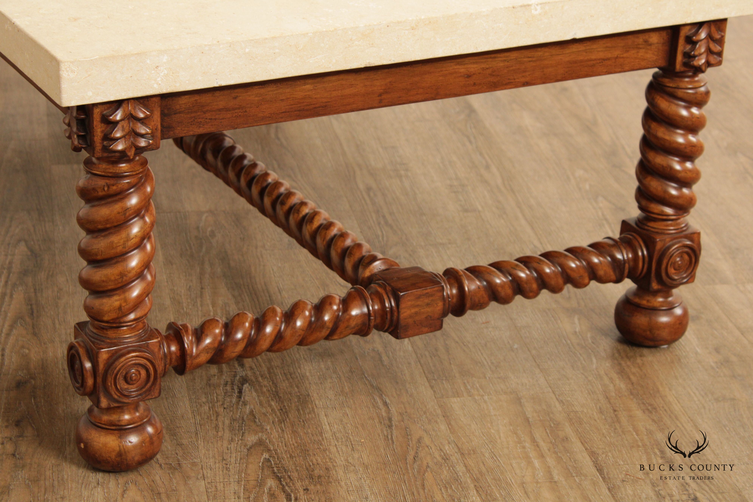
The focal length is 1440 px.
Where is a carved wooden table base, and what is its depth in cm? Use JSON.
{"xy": [376, 278], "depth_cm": 187.5}
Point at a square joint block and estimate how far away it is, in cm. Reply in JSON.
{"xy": [123, 366], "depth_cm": 169.1}
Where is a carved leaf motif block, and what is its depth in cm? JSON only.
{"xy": [129, 128], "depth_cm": 156.4}
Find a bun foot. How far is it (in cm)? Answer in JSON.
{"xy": [119, 436], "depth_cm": 173.7}
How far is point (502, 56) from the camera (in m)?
1.739
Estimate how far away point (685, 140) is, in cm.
190.7
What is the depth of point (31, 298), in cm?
214.0
